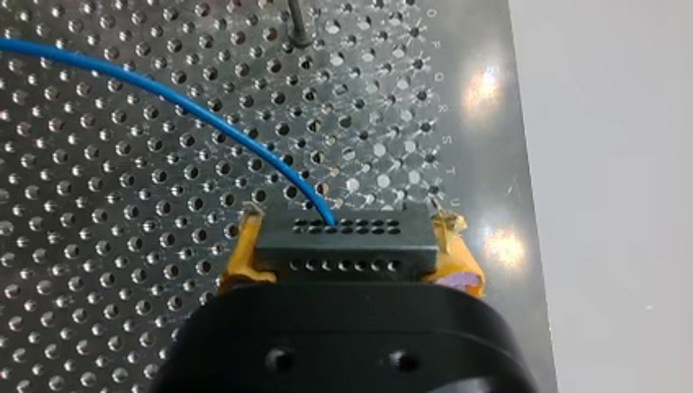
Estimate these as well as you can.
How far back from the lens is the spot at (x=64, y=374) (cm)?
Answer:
31.5 centimeters.
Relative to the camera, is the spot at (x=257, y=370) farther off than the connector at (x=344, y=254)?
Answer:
Nope.
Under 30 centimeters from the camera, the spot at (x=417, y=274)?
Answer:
Yep.
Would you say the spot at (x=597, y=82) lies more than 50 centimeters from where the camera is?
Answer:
Nope.
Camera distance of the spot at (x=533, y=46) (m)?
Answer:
0.332 meters.
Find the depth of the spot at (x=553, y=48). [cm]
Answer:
33.2 centimeters.
